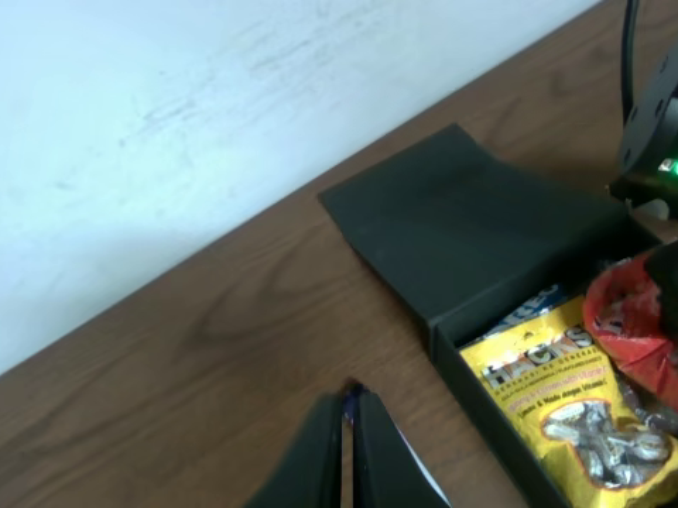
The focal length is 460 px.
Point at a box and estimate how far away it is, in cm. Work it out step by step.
Location: (471, 232)
Endpoints: (430, 359), (633, 220)
Span in pixels = √((633 − 430)² + (359 − 220)²) = 246 px
Physical span ≈ 20.7 cm
Distance from the camera = focal length × physical span ÷ span in pixels = 460 × 20.7 ÷ 246 = 38.7 cm
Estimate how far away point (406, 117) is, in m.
0.64
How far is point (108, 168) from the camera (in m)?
0.45
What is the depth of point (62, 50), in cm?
37.2
